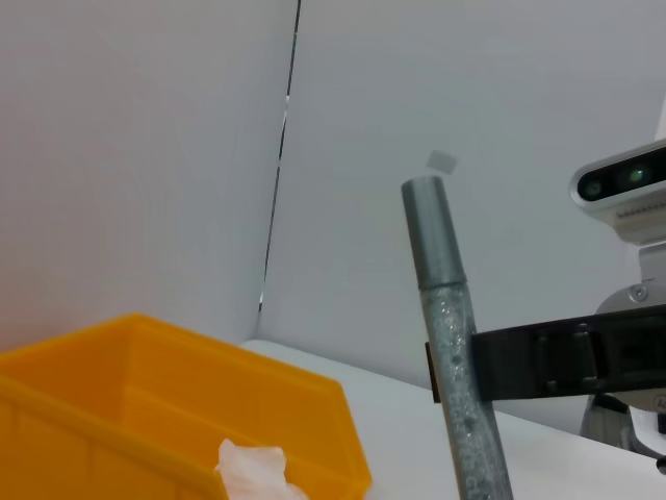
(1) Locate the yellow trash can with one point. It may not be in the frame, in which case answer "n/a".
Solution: (157, 395)
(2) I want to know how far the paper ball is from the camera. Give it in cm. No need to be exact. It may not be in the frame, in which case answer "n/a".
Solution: 42 cm
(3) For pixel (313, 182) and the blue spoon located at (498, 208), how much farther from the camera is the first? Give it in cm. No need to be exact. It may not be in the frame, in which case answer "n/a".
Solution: n/a
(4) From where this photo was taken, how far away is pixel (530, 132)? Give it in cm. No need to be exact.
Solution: 68 cm
